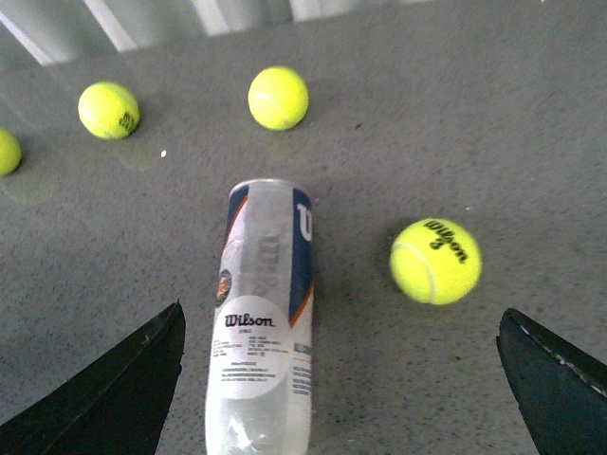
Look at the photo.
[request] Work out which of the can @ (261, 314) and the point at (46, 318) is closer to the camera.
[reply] The can @ (261, 314)
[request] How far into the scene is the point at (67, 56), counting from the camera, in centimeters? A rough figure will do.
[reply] 65 centimeters
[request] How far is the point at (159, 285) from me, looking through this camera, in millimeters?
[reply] 375 millimeters
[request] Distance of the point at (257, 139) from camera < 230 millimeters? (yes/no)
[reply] No
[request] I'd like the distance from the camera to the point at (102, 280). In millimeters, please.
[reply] 394 millimeters
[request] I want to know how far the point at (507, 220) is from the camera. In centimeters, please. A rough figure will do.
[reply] 34 centimeters
